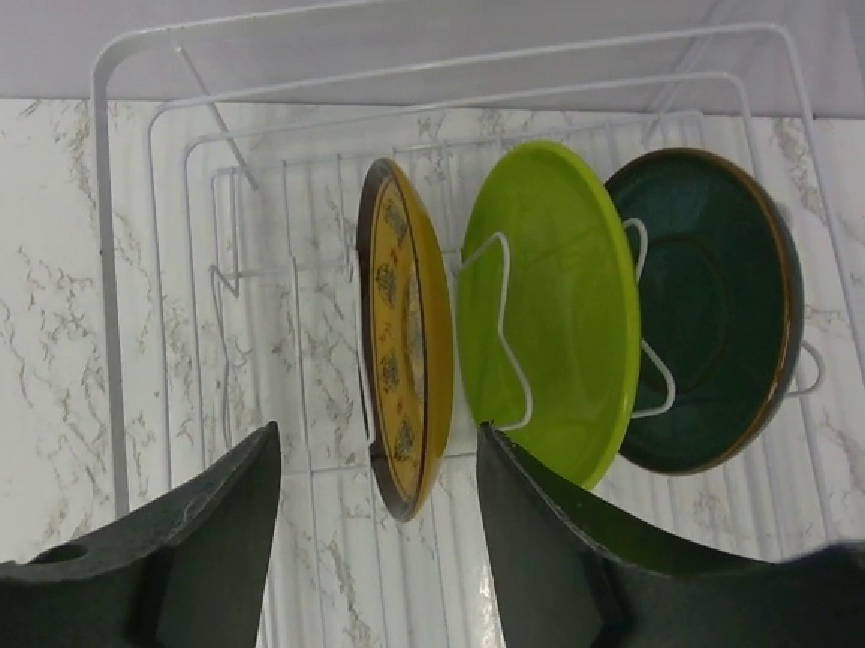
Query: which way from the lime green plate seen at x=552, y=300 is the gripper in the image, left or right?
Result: left
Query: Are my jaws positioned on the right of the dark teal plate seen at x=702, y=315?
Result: No.
